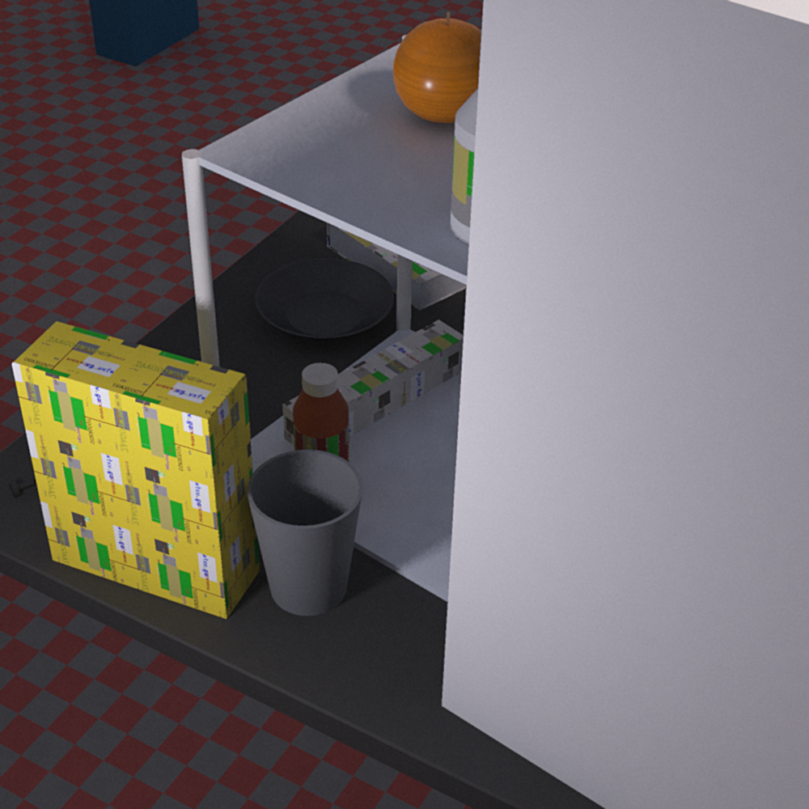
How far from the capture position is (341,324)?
1.412m

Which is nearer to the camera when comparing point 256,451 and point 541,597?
point 541,597

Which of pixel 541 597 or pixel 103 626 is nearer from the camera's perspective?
pixel 541 597

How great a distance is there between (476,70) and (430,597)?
0.426m

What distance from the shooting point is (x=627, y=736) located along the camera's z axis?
2.994 ft

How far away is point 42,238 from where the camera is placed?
324.6 centimetres

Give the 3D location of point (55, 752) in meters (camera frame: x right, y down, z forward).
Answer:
(-0.545, 0.543, 2.113)

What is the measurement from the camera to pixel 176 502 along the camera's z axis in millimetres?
1036

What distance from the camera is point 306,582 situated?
3.522 feet

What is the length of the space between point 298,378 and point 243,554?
28.9 centimetres

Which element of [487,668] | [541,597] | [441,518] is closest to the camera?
[541,597]

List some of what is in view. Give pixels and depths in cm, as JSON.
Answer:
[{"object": "cup", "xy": [312, 551], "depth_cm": 104.5}, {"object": "box", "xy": [141, 465], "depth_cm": 102.6}]

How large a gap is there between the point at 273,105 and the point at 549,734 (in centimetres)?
305.9

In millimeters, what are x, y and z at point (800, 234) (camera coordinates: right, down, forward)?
(186, -80, 635)

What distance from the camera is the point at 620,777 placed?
0.941 m

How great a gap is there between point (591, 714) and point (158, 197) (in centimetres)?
268.6

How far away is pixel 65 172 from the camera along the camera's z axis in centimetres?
348.6

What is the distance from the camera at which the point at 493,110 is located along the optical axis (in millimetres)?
713
